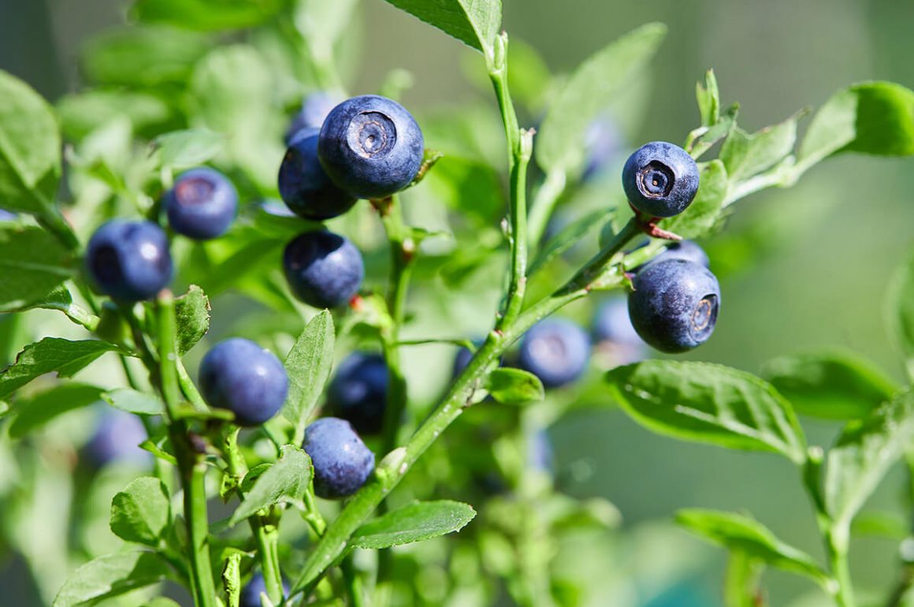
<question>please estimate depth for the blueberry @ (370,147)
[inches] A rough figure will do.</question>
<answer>5 inches</answer>
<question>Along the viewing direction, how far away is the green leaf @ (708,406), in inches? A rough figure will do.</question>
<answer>5 inches</answer>
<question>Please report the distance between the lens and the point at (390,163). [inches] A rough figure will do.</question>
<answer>5 inches</answer>
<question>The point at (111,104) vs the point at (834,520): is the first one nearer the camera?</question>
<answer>nope</answer>
